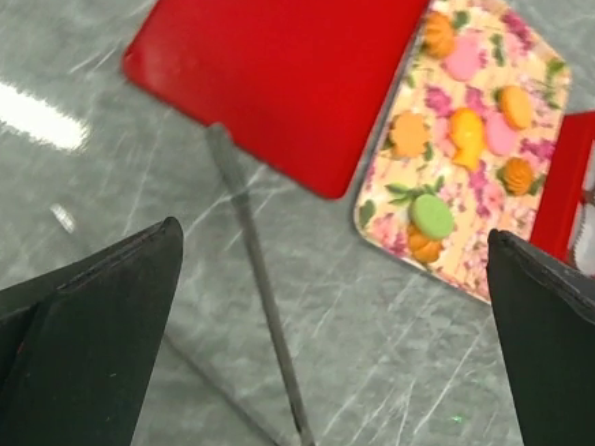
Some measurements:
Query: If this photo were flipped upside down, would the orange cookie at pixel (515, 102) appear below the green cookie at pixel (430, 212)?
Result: yes
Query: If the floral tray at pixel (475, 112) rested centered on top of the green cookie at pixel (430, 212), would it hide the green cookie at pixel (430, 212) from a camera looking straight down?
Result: yes
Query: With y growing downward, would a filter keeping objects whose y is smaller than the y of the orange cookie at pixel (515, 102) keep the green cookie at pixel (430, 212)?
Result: no
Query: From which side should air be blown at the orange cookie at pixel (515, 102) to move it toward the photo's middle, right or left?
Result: right
